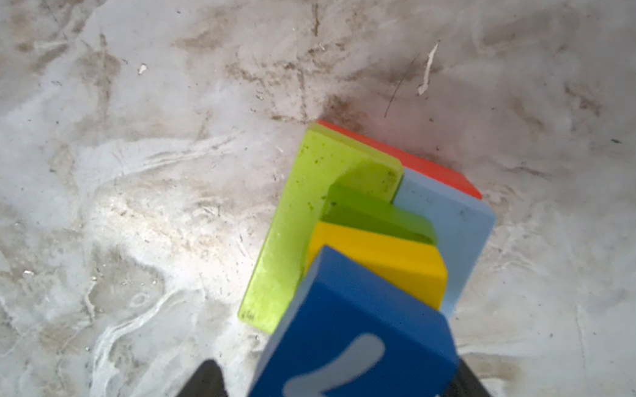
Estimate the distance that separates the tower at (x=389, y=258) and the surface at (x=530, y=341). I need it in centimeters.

11.7 cm

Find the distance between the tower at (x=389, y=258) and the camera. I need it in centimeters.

9.0 cm

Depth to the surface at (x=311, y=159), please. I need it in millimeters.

116 mm

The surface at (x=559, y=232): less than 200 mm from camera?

Yes

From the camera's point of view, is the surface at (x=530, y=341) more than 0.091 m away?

Yes

